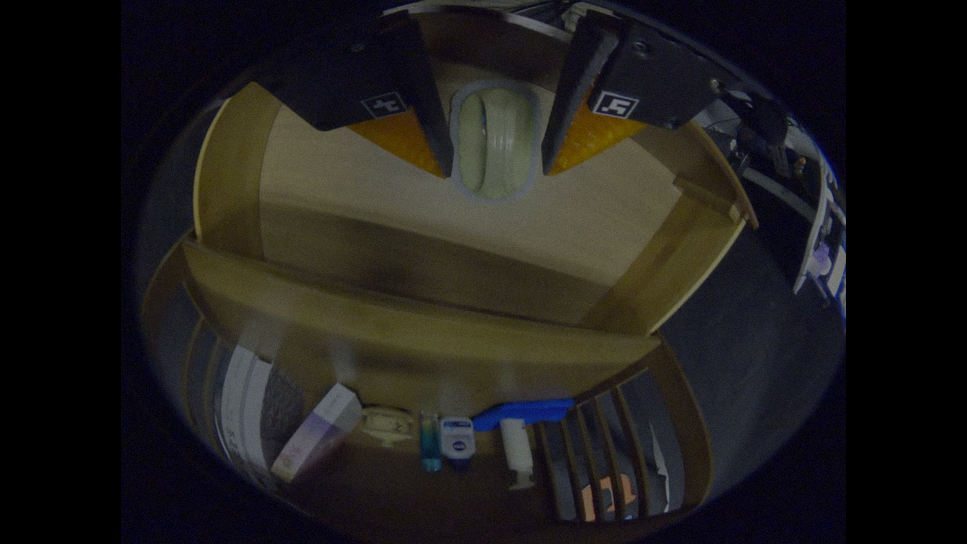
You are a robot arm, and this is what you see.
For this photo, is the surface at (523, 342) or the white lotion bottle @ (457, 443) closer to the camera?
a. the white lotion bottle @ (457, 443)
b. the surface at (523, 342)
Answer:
b
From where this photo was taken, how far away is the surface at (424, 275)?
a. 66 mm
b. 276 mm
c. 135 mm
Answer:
b
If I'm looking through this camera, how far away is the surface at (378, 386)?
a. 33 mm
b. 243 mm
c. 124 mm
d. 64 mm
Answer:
b
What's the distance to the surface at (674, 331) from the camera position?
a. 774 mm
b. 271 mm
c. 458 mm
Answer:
a
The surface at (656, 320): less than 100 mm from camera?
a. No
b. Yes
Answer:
a
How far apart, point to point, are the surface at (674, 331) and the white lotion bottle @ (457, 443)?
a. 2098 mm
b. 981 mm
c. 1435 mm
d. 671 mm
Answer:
b
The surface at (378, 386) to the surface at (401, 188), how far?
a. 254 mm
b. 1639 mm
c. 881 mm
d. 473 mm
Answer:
a
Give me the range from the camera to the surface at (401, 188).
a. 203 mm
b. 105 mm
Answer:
a
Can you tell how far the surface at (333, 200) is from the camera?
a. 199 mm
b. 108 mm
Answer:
a
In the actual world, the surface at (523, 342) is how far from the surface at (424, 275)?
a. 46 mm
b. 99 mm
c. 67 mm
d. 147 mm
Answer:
d
